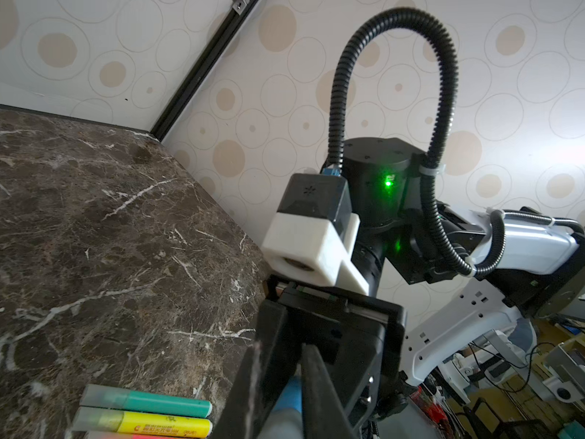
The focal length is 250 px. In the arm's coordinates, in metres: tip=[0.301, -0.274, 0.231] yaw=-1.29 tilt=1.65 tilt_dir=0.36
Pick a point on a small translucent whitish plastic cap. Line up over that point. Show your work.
Small translucent whitish plastic cap: at (103, 419)
Where the gripper would land: below the image
Gap right in the image ≈ -0.016 m
Gap up in the image ≈ 0.071 m
Image right, in the arm's axes = (cos(yaw), sin(yaw)) = (cos(-1.29), sin(-1.29)) = (0.277, -0.961)
Image up, in the arm's axes = (-sin(yaw), cos(yaw)) = (0.961, 0.277)
Move = gap right × image right + gap up × image up = -0.016 × (0.277, -0.961) + 0.071 × (0.961, 0.277) = (0.064, 0.035) m
Goal = tip + move = (0.301, -0.274) + (0.064, 0.035) = (0.365, -0.239) m
Length of the move = √(0.064² + 0.035²) = 0.073 m
Lined up already (within 0.02 m)? 0.073 ≥ 0.02, so no
